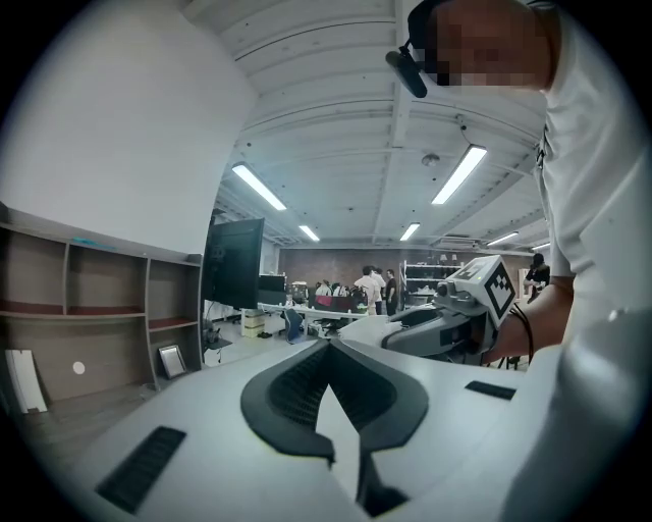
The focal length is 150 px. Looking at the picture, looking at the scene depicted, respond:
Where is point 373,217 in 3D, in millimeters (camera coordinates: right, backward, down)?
(1239, -3681, -1134)

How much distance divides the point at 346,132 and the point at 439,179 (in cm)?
171.8

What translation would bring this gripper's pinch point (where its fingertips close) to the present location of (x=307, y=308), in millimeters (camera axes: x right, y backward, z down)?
(-304, -2469, 743)

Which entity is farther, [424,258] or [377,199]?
[424,258]

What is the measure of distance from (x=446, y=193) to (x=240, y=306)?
9.016ft

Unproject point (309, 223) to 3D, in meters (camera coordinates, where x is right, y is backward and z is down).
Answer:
(-0.424, -4.218, -1.092)

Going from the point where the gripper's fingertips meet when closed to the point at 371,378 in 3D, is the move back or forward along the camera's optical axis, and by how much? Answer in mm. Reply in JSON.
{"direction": "back", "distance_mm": 48}

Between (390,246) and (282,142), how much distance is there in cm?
385.4

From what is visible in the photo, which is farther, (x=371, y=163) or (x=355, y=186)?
(x=355, y=186)

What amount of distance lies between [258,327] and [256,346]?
0.54 meters

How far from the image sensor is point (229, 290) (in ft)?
3.69

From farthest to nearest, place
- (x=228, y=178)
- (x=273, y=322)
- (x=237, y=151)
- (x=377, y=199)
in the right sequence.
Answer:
(x=273, y=322) → (x=377, y=199) → (x=228, y=178) → (x=237, y=151)

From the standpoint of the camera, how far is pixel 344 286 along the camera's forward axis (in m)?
2.59

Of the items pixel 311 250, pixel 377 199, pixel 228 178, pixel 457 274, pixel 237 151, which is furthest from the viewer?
pixel 311 250

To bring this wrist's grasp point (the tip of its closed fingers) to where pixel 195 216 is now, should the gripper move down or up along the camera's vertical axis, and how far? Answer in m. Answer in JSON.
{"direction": "up", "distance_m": 0.308}

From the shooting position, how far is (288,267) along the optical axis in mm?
4685

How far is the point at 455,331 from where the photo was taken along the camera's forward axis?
13.3 centimetres

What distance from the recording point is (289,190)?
8.954 ft

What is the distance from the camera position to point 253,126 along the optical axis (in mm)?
1341

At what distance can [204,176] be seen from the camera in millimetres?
699

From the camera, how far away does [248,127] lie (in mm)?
1347

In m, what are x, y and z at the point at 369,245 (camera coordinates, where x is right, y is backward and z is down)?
(1.325, -4.384, -0.510)

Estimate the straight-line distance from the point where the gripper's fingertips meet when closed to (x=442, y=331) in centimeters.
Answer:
12.6

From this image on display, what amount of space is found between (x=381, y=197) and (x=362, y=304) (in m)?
1.92

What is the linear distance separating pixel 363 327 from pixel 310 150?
226.6 centimetres

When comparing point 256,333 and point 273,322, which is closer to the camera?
point 256,333

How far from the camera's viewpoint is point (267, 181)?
246.5cm
